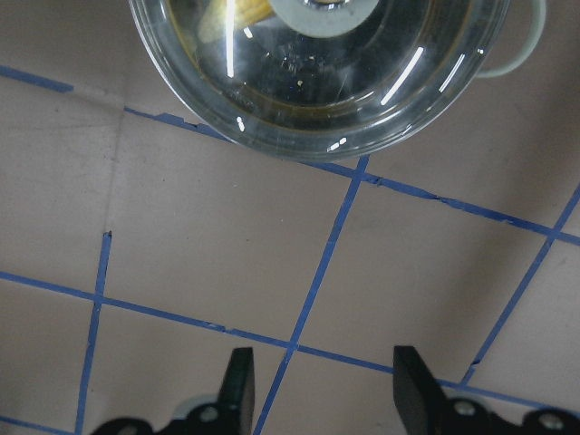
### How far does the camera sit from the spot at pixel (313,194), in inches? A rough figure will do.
18 inches

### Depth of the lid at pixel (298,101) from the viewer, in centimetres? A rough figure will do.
38 centimetres

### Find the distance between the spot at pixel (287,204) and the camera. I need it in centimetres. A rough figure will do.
46 centimetres

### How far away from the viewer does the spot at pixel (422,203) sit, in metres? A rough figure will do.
0.46 metres

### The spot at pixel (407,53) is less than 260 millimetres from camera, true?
no

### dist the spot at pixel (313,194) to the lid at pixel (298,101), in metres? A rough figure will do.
0.11 metres

